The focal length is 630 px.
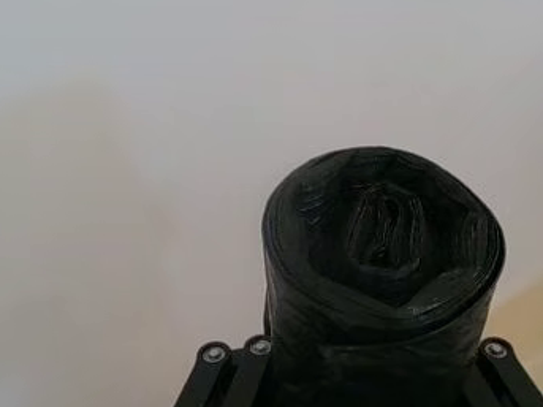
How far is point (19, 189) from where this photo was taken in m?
0.22

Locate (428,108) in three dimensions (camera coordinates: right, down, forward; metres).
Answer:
(0.085, -0.052, 0.335)

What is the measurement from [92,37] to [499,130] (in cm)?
25.9

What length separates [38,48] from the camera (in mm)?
217

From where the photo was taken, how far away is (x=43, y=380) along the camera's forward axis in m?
0.25

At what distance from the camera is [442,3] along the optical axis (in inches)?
12.54

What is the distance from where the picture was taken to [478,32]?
1.125ft

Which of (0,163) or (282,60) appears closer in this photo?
(0,163)

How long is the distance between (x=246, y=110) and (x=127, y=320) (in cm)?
10.1

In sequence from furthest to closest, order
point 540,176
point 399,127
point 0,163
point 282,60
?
point 540,176, point 399,127, point 282,60, point 0,163

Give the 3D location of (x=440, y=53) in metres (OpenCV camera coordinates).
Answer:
(0.090, -0.080, 0.329)

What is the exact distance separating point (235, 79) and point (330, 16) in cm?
5.5

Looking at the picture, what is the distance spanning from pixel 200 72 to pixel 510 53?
211 mm

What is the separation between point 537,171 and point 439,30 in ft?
0.52

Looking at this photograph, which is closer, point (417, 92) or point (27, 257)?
point (27, 257)

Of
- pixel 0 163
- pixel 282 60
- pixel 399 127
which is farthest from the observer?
pixel 399 127

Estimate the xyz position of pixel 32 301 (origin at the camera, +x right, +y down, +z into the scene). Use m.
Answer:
(-0.089, 0.037, 0.240)

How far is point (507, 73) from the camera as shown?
14.58 inches

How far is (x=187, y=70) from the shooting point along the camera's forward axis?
247 millimetres

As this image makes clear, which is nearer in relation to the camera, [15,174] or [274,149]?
[15,174]

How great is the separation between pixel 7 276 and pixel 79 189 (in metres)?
0.04

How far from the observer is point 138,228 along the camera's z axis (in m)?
0.26

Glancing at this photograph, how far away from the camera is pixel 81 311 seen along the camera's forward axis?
25.3cm
